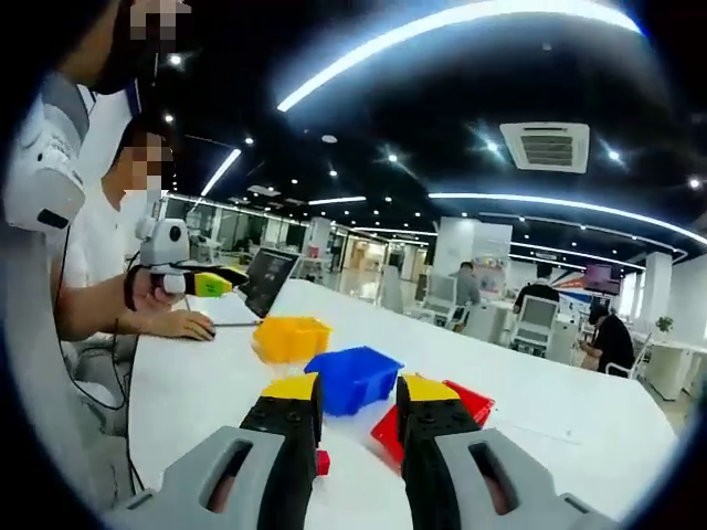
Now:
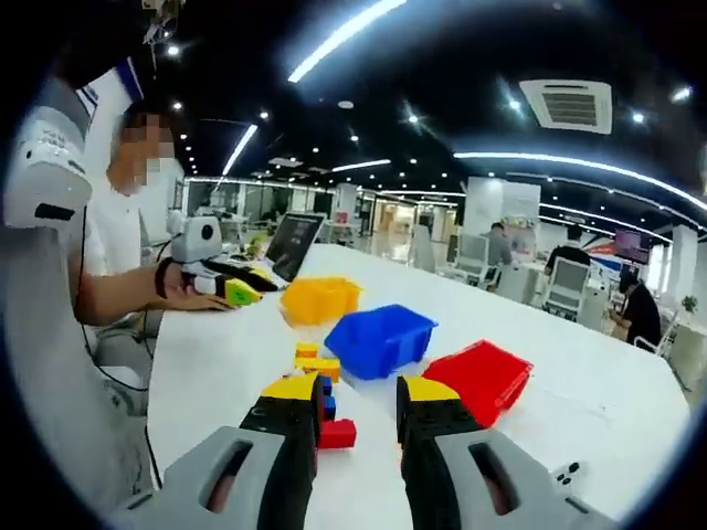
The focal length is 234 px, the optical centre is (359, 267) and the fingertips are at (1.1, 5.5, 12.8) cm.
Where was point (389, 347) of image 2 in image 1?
[357, 387]
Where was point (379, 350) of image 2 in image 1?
[347, 390]
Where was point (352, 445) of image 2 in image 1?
[327, 473]
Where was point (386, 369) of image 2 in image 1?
[353, 407]
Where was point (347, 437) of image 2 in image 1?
[322, 466]
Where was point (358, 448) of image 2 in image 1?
[333, 476]
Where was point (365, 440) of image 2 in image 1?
[338, 468]
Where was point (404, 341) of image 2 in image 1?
[371, 383]
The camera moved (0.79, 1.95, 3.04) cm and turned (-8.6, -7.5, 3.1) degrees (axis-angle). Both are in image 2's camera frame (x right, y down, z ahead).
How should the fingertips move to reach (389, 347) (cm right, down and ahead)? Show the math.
Match in image 1: (357, 387)
Lens distortion: small
Without the rotation = (357, 387) rotated by (8.6, 7.5, -3.1) degrees = (392, 345)
Parallax in x = 392 - 389 = 3 px, too small to triangulate
Depth ≈ 33.7 cm
Right of the camera ≈ 4.6 cm
Down from the camera ≈ 12.1 cm
Offset = (right, down, depth) - fingertips = (4.6, 12.1, 33.7) - (1.1, 5.5, 12.8) = (3.5, 6.6, 20.9) cm
Between the fingers? no
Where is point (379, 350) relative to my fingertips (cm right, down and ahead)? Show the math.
Match in image 1: (347, 390)
Lens distortion: small
Without the rotation = (347, 390) rotated by (8.6, 7.5, -3.1) degrees = (383, 348)
Parallax in x = 383 - 379 = 4 px, too small to triangulate
Depth ≈ 33.2 cm
Right of the camera ≈ 3.0 cm
Down from the camera ≈ 12.4 cm
Offset = (right, down, depth) - fingertips = (3.0, 12.4, 33.2) - (1.1, 5.5, 12.8) = (1.9, 6.9, 20.4) cm
Between the fingers? no
